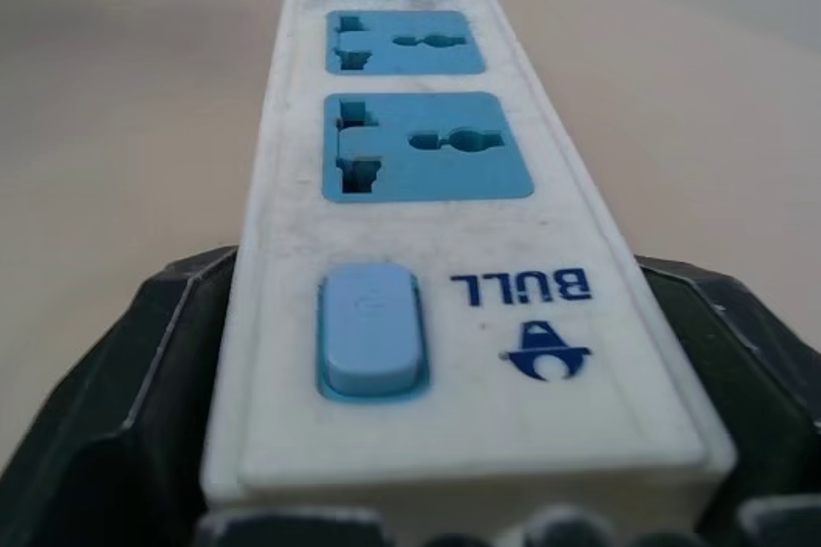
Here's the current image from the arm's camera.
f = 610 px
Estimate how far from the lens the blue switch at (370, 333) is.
The camera is 6.5 cm from the blue switch at (370, 333).

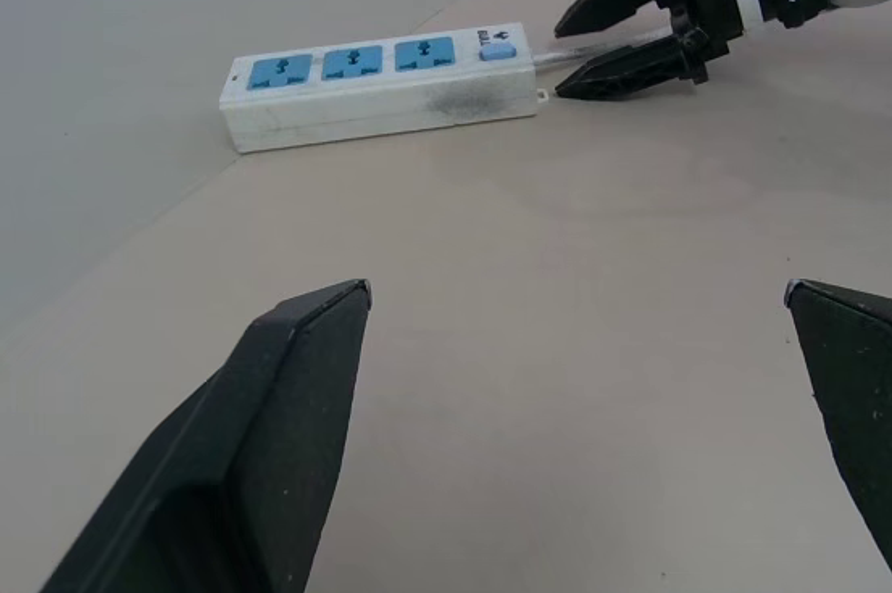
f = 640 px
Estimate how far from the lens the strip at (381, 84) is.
The camera is 34.7 cm from the strip at (381, 84).

